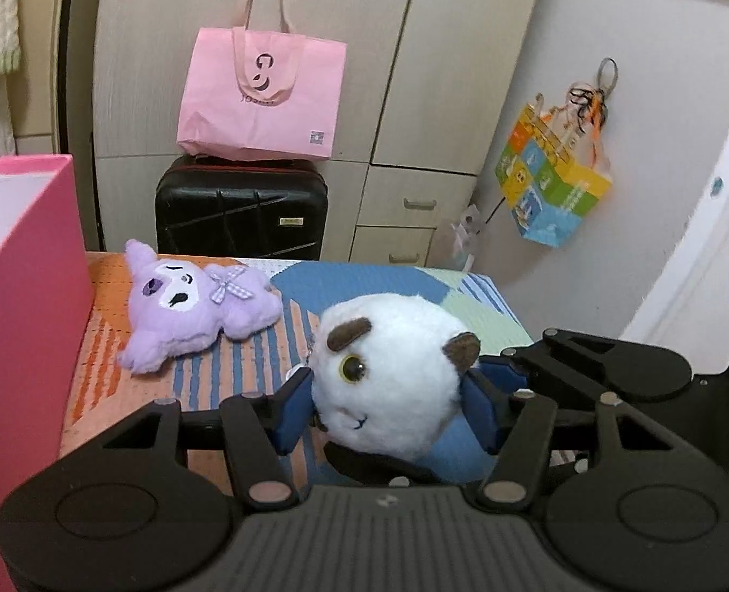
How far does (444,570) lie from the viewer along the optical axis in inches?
1.65

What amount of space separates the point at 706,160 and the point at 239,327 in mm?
686

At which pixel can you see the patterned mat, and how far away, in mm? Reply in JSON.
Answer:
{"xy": [284, 327], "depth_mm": 266}

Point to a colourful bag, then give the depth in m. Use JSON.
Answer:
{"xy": [552, 183], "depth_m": 0.664}

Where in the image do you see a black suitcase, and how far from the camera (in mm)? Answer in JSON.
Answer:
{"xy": [241, 209], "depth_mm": 712}

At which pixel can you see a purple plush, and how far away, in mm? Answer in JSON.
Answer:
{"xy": [195, 301], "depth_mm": 221}

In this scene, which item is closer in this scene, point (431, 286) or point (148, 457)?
point (148, 457)

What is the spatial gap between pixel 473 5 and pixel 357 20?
29.2 centimetres

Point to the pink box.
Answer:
(15, 327)

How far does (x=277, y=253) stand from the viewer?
78.2cm

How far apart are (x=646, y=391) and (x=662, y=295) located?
0.613 m

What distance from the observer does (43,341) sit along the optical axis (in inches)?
6.01

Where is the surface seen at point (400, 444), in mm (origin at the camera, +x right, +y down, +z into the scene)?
(12, 53, 137)

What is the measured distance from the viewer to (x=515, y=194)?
0.786 meters

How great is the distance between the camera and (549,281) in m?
0.829

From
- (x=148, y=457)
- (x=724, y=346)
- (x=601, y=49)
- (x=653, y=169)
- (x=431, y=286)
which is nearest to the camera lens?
(x=148, y=457)

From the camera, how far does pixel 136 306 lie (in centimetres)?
21.0

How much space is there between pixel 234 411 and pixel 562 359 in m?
0.148

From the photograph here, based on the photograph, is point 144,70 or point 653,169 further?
point 144,70

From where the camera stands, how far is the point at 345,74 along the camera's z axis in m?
0.802

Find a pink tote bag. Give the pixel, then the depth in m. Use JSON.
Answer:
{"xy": [262, 97], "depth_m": 0.681}

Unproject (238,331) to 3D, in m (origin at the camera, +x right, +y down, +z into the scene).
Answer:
(-0.076, 0.021, 0.233)

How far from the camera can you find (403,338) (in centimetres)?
14.0
